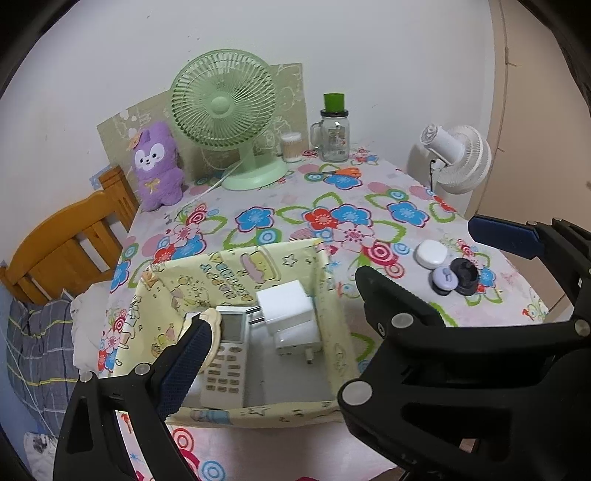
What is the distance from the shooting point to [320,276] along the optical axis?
0.672ft

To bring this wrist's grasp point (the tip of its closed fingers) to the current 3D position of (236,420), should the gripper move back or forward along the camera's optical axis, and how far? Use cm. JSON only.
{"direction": "back", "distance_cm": 2.0}

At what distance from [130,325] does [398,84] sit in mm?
929

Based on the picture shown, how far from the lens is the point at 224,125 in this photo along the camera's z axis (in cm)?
35.5

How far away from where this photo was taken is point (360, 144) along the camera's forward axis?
704mm

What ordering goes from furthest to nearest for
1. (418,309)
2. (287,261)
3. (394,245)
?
(394,245)
(287,261)
(418,309)

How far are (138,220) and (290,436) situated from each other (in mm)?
587

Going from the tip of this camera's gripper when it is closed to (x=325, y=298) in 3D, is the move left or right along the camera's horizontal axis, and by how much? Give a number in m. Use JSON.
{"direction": "right", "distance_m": 0.023}

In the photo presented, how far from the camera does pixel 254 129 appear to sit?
1.282 feet

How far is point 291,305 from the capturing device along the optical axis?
0.693 ft

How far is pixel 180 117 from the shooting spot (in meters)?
0.34

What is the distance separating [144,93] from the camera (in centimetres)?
36.8

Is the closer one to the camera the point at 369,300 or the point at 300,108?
the point at 369,300

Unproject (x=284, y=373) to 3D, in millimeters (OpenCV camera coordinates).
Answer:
(-14, 119, 215)

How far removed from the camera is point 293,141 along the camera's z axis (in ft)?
1.82

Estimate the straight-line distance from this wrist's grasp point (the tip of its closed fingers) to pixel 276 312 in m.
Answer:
0.08

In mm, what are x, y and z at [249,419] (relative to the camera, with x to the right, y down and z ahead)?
(-30, 97, 110)

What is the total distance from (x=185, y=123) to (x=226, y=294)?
0.35 meters

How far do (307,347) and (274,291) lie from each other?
0.07 meters

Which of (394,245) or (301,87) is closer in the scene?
(394,245)

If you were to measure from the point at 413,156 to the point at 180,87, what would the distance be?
2.887ft

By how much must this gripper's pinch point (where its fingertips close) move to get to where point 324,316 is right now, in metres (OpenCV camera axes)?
(0.024, 0.016, 0.063)

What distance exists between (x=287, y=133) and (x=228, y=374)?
0.59 m

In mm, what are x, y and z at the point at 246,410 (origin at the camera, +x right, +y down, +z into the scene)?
(-32, 95, 117)

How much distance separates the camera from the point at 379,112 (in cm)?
63.0

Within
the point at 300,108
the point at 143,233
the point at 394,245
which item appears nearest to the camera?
the point at 394,245

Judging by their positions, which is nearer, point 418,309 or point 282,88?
point 418,309
